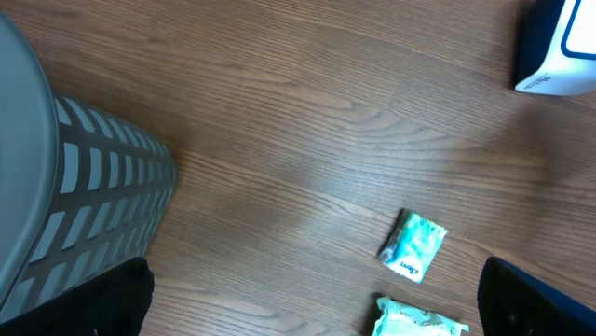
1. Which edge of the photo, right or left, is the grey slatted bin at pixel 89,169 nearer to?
left
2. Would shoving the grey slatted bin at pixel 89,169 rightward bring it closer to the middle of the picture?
yes
